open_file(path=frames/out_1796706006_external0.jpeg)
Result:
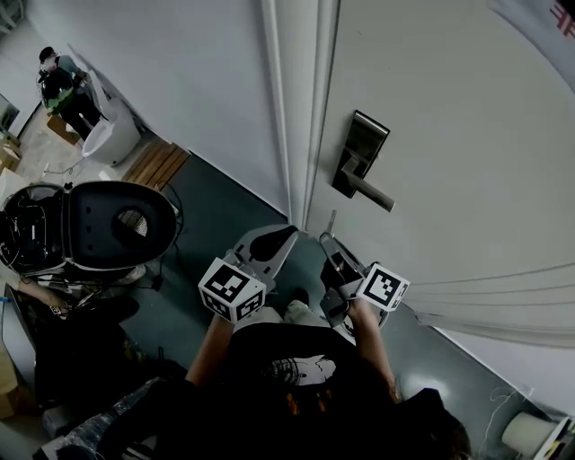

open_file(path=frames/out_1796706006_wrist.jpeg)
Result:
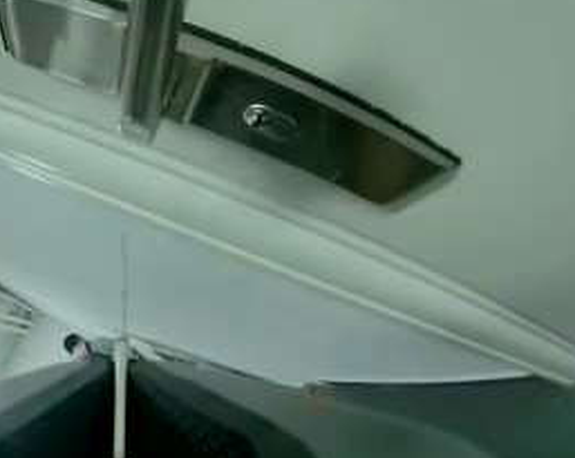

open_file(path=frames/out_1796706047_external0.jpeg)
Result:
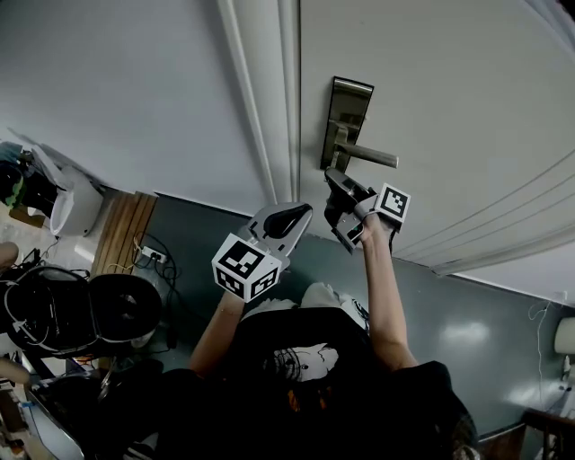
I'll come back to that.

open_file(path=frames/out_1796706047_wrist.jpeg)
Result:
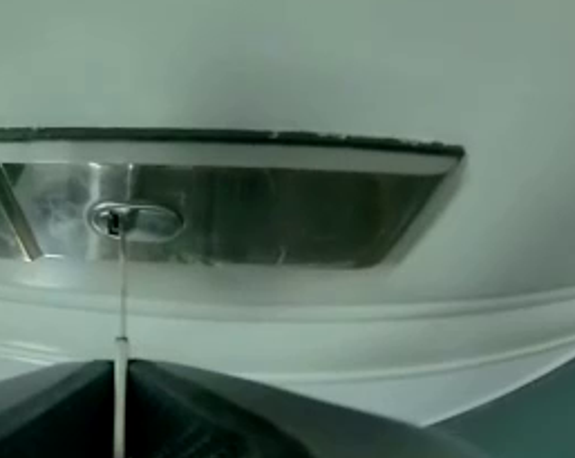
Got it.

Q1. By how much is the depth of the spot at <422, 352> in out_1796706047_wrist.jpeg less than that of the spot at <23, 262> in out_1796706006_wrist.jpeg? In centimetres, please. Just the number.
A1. 60.8

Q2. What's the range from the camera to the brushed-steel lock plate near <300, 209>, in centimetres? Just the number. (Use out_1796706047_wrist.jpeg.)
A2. 13.2

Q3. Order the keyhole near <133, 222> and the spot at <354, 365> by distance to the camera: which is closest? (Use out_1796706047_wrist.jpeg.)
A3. keyhole near <133, 222>

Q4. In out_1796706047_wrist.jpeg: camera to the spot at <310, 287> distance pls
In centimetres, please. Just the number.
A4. 20.5

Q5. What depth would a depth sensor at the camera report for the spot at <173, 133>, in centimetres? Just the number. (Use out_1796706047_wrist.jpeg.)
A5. 10.4

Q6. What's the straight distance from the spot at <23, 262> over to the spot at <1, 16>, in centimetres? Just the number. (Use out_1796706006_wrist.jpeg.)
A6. 108.3

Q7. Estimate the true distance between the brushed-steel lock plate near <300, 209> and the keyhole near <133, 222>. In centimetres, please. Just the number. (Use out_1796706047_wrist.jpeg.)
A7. 6.3

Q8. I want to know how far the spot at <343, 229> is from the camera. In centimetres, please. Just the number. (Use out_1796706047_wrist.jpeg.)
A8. 14.6

